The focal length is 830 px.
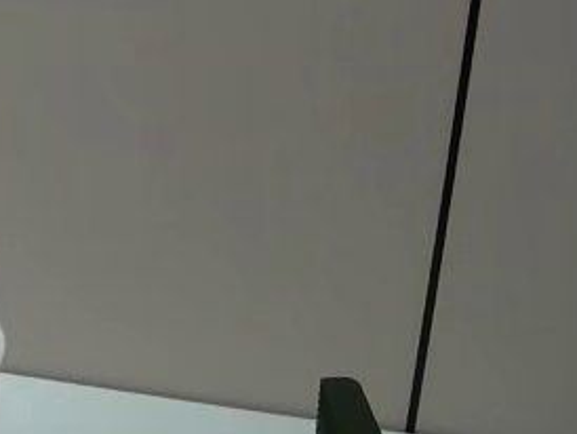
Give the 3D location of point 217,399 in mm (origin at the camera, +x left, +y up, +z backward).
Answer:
(39, -97, -449)

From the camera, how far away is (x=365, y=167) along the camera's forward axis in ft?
1.287

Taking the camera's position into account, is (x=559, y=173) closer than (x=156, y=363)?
Yes

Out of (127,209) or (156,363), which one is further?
(156,363)

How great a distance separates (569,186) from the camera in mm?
390

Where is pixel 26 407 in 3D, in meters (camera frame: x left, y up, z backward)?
(0.136, -0.100, -0.421)

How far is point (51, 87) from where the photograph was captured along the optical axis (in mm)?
382

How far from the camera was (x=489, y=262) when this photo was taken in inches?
16.07

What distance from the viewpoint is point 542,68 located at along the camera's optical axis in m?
0.370

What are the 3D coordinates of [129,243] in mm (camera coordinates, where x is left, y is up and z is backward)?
(81, -13, -415)

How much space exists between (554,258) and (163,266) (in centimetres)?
18.2

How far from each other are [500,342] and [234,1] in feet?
0.677

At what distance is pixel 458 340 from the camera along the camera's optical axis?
42.6cm

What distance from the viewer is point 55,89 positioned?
383mm

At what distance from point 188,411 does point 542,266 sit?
18.6 cm

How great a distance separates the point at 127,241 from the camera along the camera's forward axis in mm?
414

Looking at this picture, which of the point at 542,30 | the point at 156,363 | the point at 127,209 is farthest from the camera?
the point at 156,363

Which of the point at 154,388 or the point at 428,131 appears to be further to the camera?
the point at 154,388

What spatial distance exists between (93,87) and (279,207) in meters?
0.105

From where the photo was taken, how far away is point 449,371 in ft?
1.423

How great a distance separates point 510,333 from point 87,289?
0.208 m

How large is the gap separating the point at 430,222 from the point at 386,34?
0.298 feet

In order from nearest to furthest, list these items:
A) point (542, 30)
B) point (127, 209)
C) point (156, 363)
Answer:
point (542, 30)
point (127, 209)
point (156, 363)
